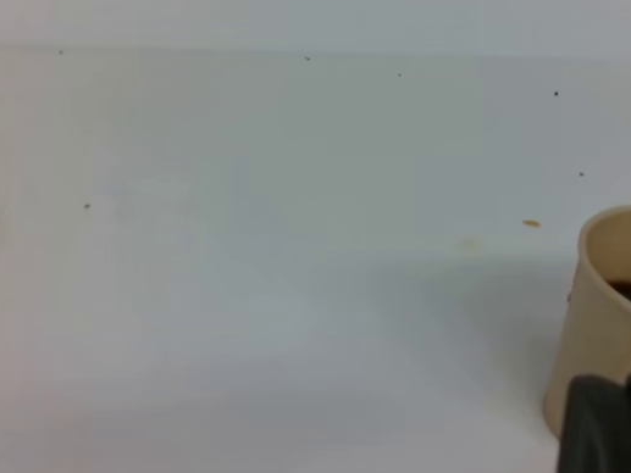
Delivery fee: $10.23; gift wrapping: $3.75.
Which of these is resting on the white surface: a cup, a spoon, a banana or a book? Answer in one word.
Cup
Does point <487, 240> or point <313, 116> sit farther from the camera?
point <313, 116>
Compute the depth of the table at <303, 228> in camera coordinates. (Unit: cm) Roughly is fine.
41 centimetres
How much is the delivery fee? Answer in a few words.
It is $10.23.
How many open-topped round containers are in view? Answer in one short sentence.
There is one open-topped round container.
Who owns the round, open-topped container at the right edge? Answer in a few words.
Can't tell from the photo.
